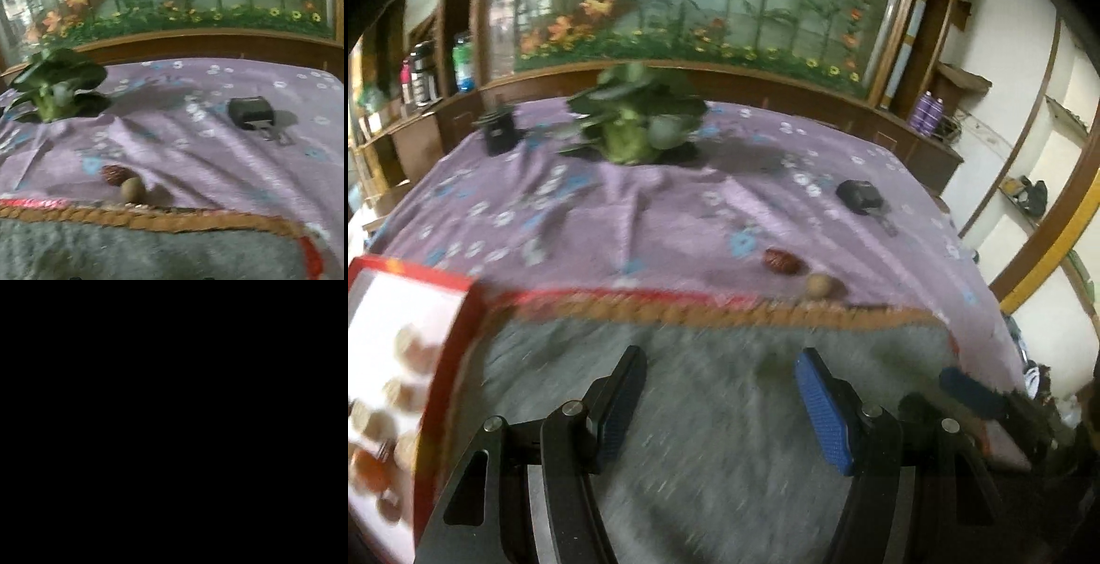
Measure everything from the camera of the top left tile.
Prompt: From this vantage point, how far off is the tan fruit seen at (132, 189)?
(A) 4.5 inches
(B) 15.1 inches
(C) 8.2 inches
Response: (C) 8.2 inches

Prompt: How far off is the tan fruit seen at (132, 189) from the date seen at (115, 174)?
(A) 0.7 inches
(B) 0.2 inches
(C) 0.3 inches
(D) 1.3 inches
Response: (D) 1.3 inches

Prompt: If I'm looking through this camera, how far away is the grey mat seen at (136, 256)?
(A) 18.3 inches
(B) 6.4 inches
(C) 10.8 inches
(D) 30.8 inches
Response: (B) 6.4 inches

